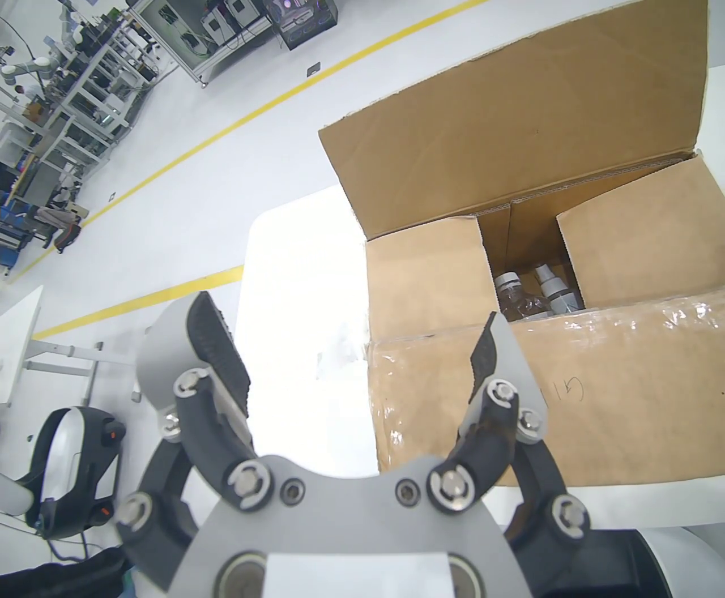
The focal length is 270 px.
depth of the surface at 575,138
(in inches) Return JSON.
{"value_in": 8.6}
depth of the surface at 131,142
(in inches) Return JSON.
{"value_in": 128.2}
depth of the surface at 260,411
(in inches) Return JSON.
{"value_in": 19.5}
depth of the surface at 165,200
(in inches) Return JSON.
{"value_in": 89.7}
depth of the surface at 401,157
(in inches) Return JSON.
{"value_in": 9.7}
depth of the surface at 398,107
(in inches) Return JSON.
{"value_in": 8.4}
